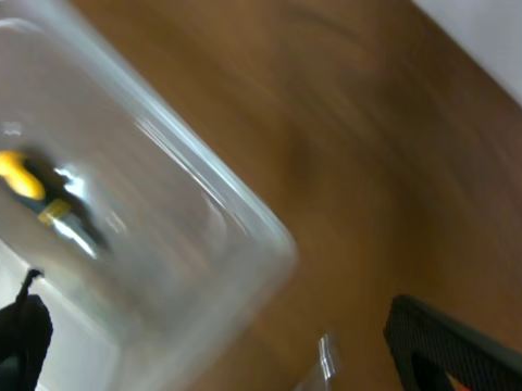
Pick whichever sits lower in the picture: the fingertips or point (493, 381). point (493, 381)
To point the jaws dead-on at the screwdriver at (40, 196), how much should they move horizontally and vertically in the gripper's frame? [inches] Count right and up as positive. [-6.0, -2.2]
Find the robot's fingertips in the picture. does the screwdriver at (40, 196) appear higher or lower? higher
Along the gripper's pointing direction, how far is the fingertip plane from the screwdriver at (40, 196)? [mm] 202
